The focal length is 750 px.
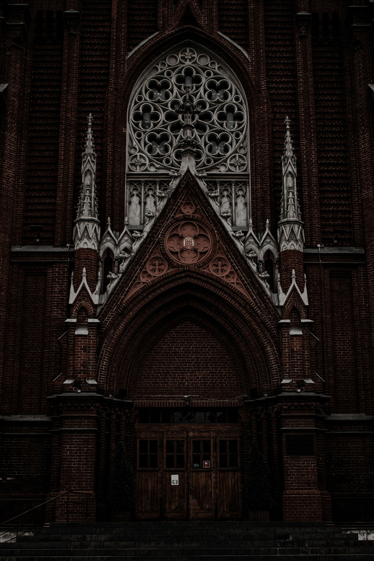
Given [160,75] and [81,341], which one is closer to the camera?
[81,341]

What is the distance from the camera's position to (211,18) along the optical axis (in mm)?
25109

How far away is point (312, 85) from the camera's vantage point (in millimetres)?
24250

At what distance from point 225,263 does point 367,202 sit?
484 cm

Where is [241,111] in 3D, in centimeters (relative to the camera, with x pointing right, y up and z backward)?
(180, 556, -2456)

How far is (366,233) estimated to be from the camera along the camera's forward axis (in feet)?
73.5

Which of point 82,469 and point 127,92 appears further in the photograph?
point 127,92

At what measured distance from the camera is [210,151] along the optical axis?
79.6 feet

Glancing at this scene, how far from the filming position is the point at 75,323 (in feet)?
66.4

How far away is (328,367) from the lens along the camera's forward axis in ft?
70.3

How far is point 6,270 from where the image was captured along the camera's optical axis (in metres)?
21.7

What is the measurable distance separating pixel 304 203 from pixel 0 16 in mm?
11077

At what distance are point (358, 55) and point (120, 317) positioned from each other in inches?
450

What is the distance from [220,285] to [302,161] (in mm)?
5160

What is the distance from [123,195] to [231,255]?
14.0ft

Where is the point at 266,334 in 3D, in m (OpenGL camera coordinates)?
(2.22, -1.51, -20.75)

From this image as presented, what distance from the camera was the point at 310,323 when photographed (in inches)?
800

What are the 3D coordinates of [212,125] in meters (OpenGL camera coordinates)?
(0.82, 5.06, -24.36)

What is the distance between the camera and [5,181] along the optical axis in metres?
22.3

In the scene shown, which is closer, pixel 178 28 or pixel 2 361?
pixel 2 361

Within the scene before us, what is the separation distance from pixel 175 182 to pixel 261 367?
5.89 meters
